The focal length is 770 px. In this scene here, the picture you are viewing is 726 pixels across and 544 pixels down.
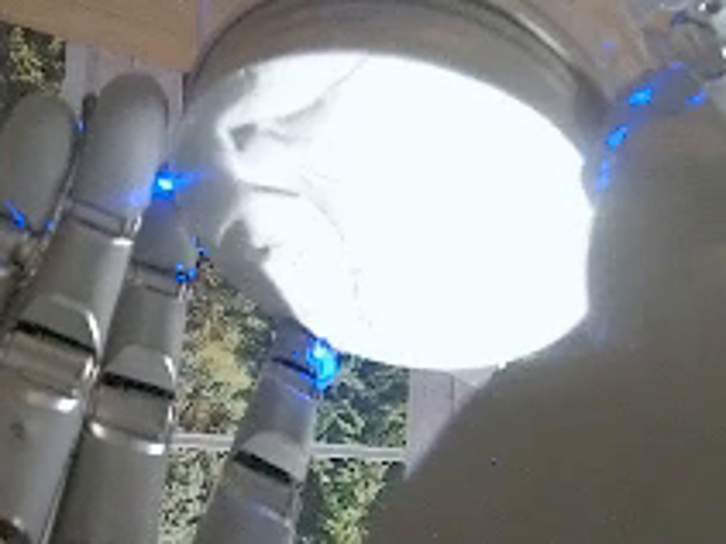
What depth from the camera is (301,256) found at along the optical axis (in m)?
0.15

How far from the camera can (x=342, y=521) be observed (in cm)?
69.9

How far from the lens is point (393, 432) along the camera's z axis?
29.28 inches

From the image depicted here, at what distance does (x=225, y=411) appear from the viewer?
65.7 centimetres
